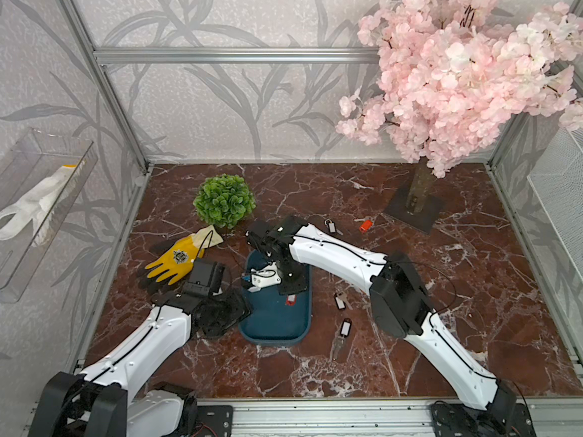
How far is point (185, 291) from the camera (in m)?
0.692
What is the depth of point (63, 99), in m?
0.881
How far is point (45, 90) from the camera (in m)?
0.822
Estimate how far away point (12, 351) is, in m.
0.729
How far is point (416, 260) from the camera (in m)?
1.001
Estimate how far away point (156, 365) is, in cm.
53.1
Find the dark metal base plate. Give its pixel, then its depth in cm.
(426, 219), 108.4 cm
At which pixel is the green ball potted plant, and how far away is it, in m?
(225, 200), 0.957 m
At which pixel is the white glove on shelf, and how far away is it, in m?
(39, 207), 0.646 m
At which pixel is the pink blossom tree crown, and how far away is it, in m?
(442, 99), 0.670 m
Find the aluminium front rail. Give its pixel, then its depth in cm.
(267, 428), 76.0 cm
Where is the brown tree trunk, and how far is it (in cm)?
(415, 201), 105.4 cm
